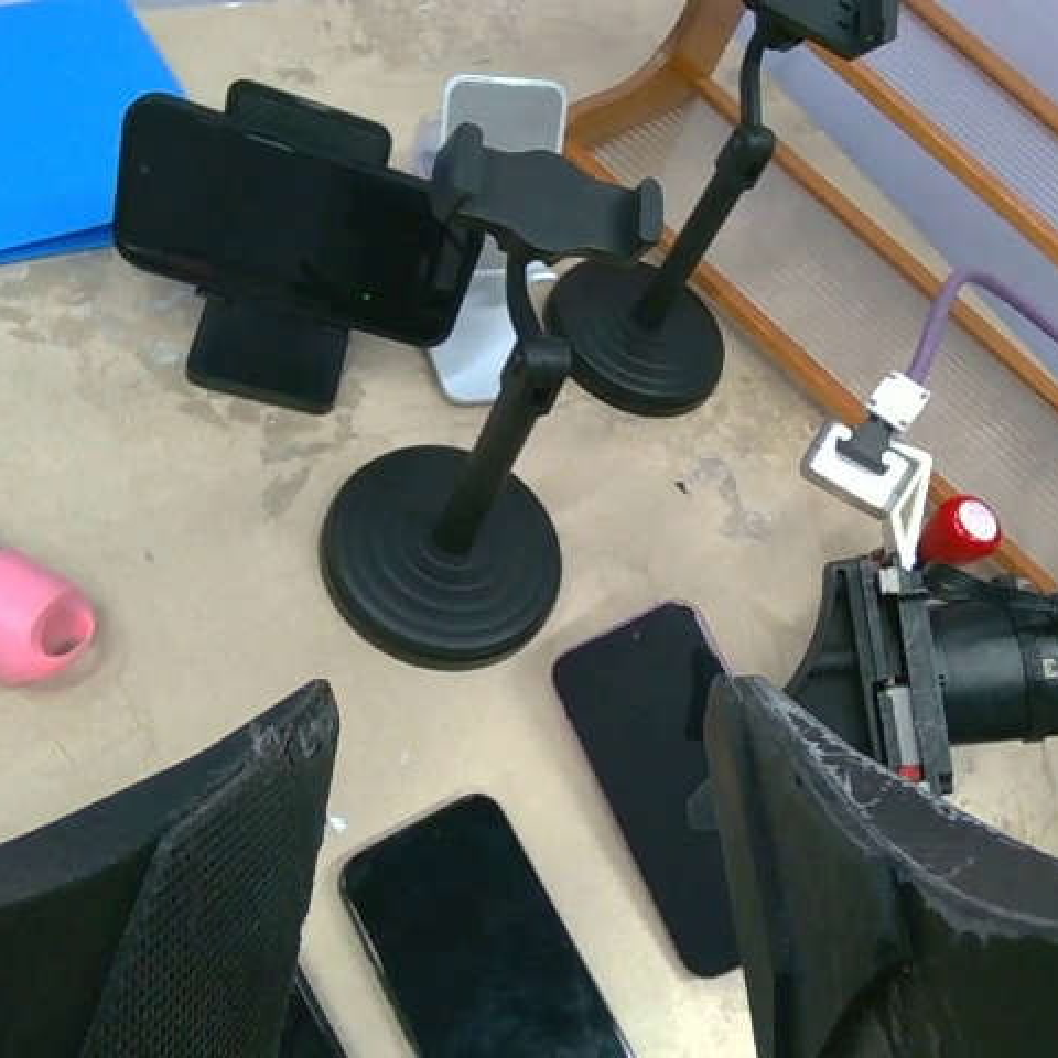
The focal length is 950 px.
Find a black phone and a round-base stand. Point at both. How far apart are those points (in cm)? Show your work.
Black phone: pixel (490, 986), depth ≈ 35.3 cm
Round-base stand: pixel (450, 607), depth ≈ 41.8 cm
Difference in the image plane ≈ 13.9 cm
Depth difference = 41.8 - 35.3 = 6.5 cm
Distance = sqrt(difference in the image plane^2 + depth difference^2) = sqrt(13.9^2 + 6.5^2) = 15.3 cm
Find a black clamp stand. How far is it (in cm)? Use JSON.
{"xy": [437, 545], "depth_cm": 42.9}
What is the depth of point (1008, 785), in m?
0.50
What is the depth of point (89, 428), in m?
0.41
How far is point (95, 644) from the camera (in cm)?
36.9
